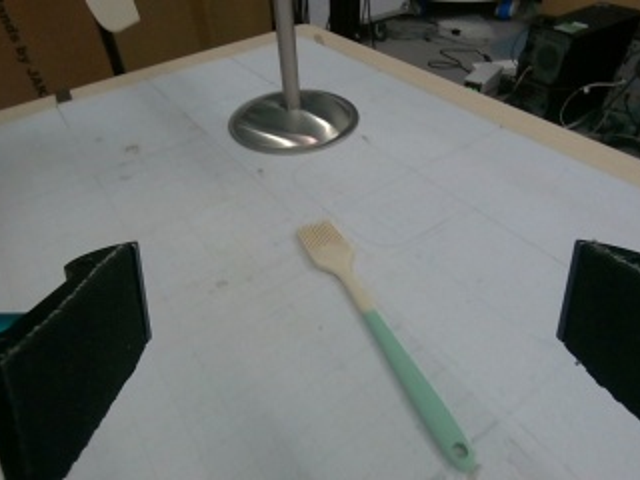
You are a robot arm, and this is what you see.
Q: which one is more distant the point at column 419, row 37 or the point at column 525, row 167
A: point at column 419, row 37
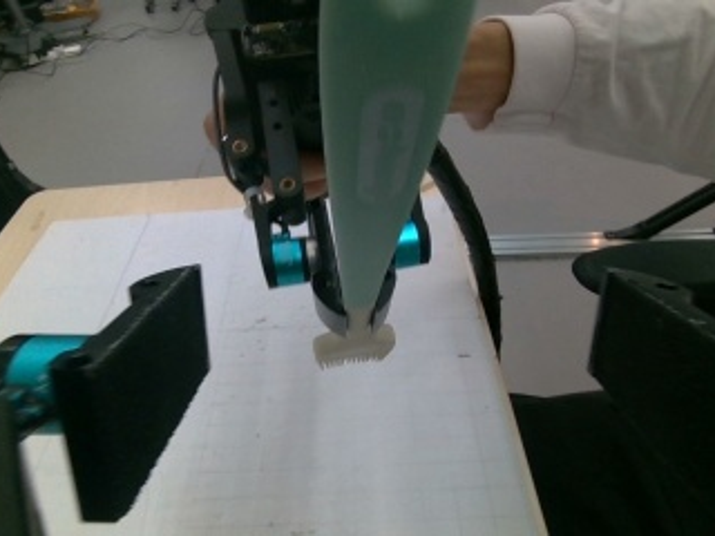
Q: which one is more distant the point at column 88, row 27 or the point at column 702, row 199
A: point at column 88, row 27
